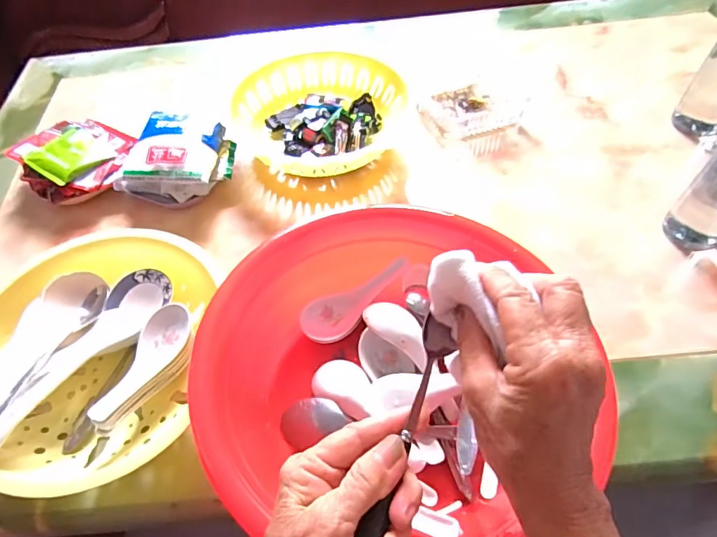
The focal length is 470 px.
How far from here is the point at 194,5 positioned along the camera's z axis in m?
1.176

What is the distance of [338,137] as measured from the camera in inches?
23.90

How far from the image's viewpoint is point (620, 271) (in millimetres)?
529

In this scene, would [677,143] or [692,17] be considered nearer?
[677,143]

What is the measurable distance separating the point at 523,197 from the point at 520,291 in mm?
389

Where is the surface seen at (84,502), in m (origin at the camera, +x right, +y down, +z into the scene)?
(-0.232, 0.199, 0.374)

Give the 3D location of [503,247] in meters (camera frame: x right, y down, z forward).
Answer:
(0.125, -0.018, 0.425)

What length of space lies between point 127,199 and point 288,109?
0.259 meters

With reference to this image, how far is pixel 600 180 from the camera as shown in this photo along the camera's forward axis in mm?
605

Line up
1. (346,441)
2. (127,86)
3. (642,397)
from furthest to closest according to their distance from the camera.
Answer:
(127,86) → (642,397) → (346,441)

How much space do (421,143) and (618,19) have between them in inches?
18.26

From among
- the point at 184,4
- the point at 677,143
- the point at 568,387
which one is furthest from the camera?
the point at 184,4

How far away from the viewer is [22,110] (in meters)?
0.717

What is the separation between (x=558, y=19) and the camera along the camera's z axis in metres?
0.823

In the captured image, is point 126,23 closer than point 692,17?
No

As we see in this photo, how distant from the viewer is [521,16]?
83.4cm

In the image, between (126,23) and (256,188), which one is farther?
(126,23)

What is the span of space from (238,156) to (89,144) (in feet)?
0.671

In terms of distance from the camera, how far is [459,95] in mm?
697

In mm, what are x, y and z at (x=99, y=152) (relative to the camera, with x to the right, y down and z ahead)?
(-345, -155, 591)

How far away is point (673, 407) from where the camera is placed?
0.436 m

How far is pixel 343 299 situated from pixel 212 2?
3.499 feet

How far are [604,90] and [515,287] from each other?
1.933ft
